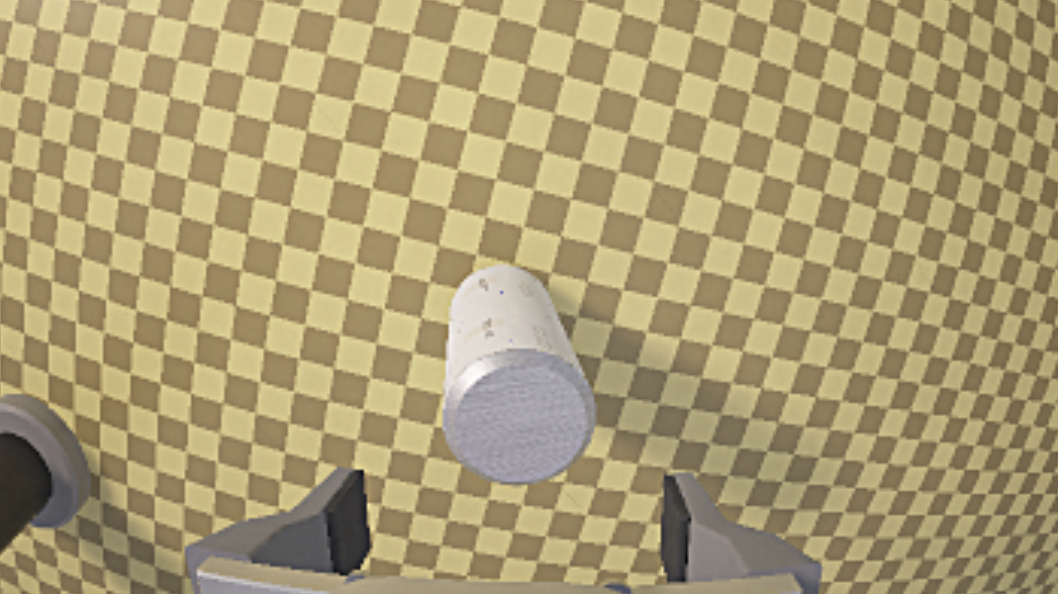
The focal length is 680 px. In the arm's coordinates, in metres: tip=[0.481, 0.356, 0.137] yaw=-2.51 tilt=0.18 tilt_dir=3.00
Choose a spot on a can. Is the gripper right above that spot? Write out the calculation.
Can: pixel (513, 383)
Where the gripper would land: (494, 367)
Error right in the image ≈ 0.006 m
Error up in the image ≈ -0.006 m
Image right, in the arm's axes = (cos(yaw), sin(yaw)) = (cos(-2.51), sin(-2.51)) = (-0.807, -0.590)
Image up, in the arm's axes = (-sin(yaw), cos(yaw)) = (0.590, -0.807)
Move = error right × image right + error up × image up = 0.006 × (-0.807, -0.590) + (-0.006) × (0.590, -0.807) = (-0.008, 0.001) m
Target = tip + move = (0.481, 0.356) + (-0.008, 0.001) = (0.473, 0.357) m
Length of the move = √((-0.008)² + 0.001²) = 0.008 m
Lined up (within 0.02 m)? 0.008 < 0.02, so yes
